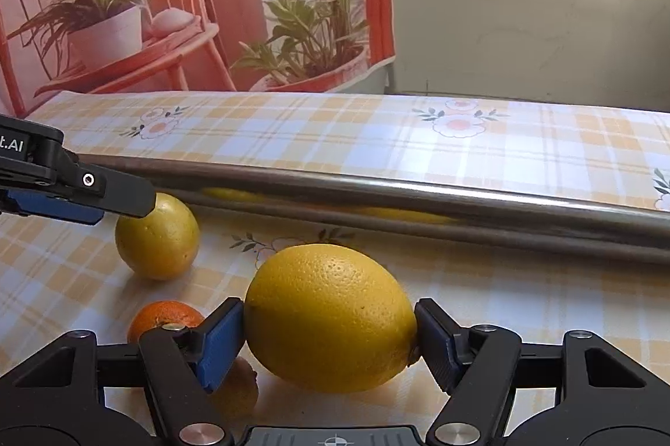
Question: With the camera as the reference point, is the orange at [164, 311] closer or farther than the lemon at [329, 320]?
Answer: farther

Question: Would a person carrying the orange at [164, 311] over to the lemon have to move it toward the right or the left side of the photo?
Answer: right

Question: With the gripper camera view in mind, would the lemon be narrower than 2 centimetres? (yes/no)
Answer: no

